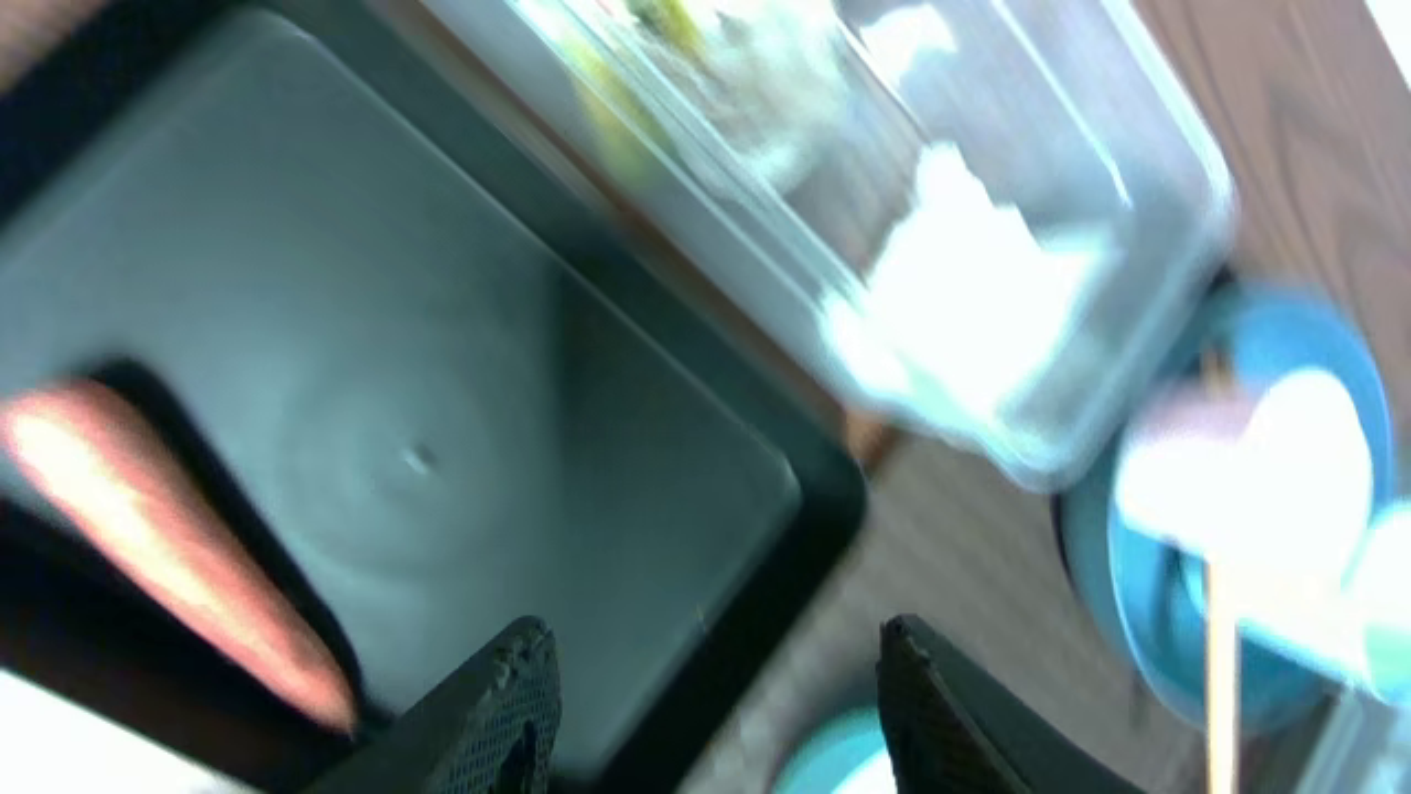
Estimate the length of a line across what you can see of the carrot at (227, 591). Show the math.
True size ≈ 13.1 cm
Opposite edges: (29, 393), (353, 717)
Apparent size = √((353 - 29)² + (717 - 393)²) = 458 px
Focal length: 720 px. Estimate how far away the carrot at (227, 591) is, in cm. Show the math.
Distance from the camera = focal length · true size / apparent size = 720 · 13.1 / 458 = 20.6 cm
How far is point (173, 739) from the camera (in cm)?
18.8
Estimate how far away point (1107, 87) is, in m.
0.236
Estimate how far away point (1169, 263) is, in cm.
23.3
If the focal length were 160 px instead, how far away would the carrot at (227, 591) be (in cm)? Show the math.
Distance from the camera = focal length · true size / apparent size = 160 · 13.1 / 458 = 4.6 cm
